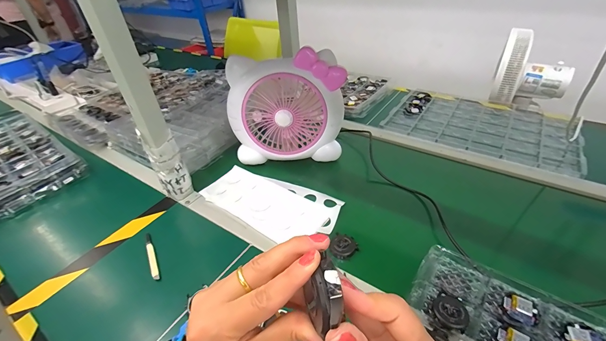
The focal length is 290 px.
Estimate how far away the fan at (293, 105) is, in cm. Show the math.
Endpoints: (226, 105), (344, 105)
Actual size ≈ 27.3 cm
Size in the image = 344 - 226 = 118 px
Distance from the camera = focal length × actual size / size in the image = 290 × 27.3 / 118 = 67.1 cm
